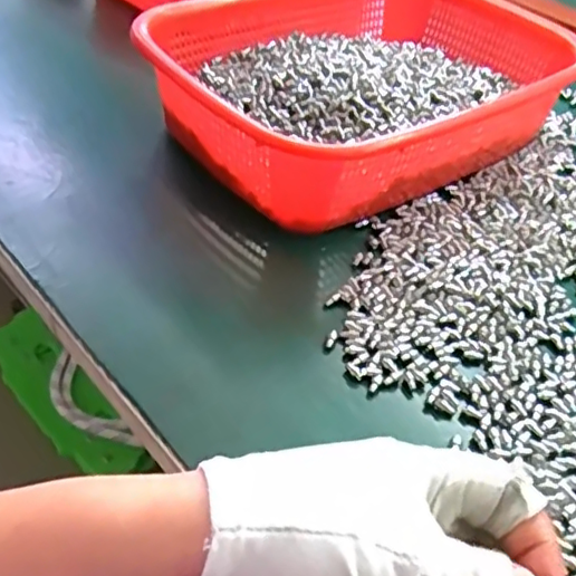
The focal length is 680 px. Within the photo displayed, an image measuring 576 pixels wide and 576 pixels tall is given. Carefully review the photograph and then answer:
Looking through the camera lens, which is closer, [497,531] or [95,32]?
[497,531]

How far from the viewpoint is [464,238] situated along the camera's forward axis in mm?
414

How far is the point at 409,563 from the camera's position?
0.199 m

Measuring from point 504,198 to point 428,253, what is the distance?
3.26 inches

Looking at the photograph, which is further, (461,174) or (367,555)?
(461,174)

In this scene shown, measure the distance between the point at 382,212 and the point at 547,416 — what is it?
161mm

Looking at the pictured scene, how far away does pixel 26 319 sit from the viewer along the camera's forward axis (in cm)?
108.7

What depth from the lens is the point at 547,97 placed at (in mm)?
452

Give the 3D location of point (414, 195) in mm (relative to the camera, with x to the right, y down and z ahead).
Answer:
(81, -59, 437)

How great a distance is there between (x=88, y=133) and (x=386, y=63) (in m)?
0.512

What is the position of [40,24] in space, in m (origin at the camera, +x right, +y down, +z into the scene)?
(-0.267, -0.285, 0.732)

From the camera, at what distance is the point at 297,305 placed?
1.411ft

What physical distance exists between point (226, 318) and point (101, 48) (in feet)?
1.587

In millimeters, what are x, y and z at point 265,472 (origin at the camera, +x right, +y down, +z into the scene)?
(-7, 59, 221)

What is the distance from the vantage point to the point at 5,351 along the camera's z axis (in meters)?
1.095

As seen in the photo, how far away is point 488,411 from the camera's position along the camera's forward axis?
1.052 feet

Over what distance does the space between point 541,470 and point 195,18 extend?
355 mm

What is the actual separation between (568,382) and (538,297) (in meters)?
0.059

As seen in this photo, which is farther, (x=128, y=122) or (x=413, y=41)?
(x=128, y=122)

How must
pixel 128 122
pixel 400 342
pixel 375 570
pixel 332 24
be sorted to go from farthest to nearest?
1. pixel 128 122
2. pixel 332 24
3. pixel 400 342
4. pixel 375 570

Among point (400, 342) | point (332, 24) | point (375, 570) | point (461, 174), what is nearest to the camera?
point (375, 570)

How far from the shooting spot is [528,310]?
37.1 cm

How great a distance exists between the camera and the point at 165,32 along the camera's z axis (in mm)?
444
